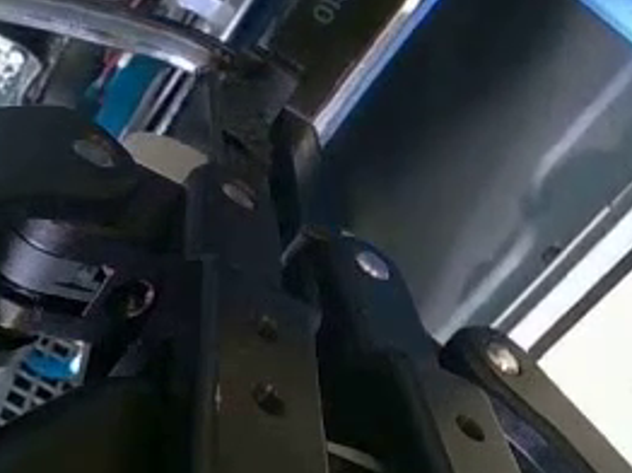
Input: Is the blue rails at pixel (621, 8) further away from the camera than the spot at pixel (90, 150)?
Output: yes
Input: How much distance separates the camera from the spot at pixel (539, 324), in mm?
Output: Around 170 mm.
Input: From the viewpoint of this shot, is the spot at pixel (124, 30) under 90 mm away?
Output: no
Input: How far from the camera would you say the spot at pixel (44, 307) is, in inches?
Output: Its depth is about 4.1 in.
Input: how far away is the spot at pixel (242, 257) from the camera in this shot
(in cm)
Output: Around 10.5 cm.
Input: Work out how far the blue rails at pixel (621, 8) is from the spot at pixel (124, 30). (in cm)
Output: 7.5 cm or so.
